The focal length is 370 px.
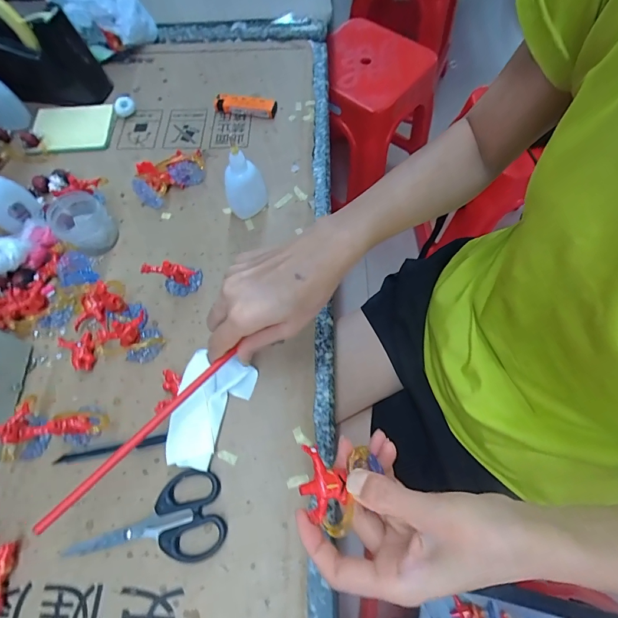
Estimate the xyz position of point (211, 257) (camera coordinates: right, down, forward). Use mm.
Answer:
(-106, -56, 404)

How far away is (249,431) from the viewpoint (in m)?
0.331

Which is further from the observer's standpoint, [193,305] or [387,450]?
[193,305]

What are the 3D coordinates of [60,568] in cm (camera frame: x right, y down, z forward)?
(-19.8, 20.6, 29.5)

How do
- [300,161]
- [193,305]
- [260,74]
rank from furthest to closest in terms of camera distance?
[260,74], [300,161], [193,305]

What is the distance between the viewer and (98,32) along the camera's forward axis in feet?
1.803

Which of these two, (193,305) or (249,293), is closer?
(249,293)

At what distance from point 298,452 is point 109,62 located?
0.615 meters

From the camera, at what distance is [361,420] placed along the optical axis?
0.491 meters

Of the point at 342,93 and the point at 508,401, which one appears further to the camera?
the point at 342,93

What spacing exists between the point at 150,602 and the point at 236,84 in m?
0.634

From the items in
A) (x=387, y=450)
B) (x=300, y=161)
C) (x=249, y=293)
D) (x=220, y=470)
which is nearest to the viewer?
(x=387, y=450)

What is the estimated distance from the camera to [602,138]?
205 millimetres

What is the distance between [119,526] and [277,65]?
0.604 metres

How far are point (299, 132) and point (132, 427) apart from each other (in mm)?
387

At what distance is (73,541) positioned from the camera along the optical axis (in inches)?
11.87

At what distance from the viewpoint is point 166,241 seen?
412 mm

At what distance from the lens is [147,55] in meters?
0.556

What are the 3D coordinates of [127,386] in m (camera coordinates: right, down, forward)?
(-0.172, 0.073, 0.352)

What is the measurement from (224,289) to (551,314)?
24.1cm

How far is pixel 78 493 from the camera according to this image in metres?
0.269

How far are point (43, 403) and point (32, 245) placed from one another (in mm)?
166

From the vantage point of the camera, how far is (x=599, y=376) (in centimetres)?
24.5
